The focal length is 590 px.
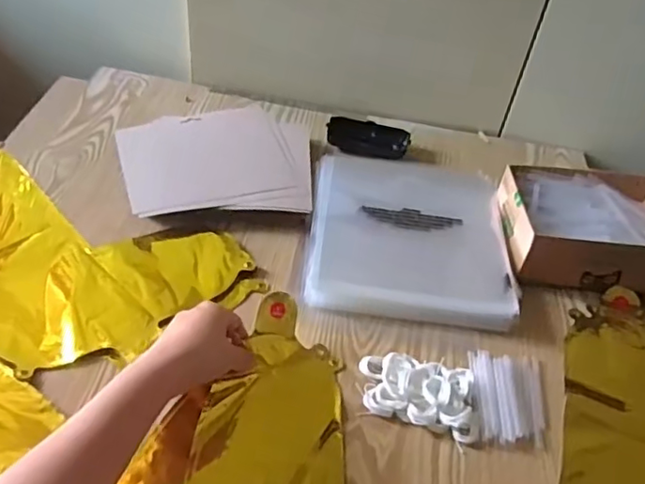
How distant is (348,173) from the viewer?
28.14 inches

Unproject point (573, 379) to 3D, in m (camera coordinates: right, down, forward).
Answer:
(0.242, 0.132, 0.585)

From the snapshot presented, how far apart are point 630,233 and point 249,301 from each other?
41.0 cm

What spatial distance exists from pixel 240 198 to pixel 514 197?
0.310 m

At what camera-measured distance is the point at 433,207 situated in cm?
69.7

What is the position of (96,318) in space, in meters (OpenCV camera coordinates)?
(-0.217, 0.073, 0.563)

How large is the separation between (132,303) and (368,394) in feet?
0.804

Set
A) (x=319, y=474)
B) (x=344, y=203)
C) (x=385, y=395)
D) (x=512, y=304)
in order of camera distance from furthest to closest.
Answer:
(x=344, y=203), (x=512, y=304), (x=385, y=395), (x=319, y=474)

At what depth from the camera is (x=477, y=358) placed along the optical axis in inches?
22.55

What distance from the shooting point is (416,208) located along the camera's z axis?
69.5cm

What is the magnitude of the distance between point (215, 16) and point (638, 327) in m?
0.656

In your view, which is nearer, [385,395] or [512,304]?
[385,395]

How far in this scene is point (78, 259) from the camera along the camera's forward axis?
611 mm

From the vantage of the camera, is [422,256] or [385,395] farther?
[422,256]

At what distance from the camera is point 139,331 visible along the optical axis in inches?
21.96

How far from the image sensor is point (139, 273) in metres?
0.611

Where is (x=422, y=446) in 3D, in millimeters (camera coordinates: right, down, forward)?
(84, 173, 511)

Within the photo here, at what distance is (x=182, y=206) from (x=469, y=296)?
33.1cm

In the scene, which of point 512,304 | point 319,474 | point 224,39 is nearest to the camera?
point 319,474

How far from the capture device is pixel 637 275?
649 mm

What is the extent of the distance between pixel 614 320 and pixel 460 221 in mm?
189

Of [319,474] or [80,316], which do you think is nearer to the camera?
[319,474]

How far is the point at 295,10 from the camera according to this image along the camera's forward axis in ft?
2.687
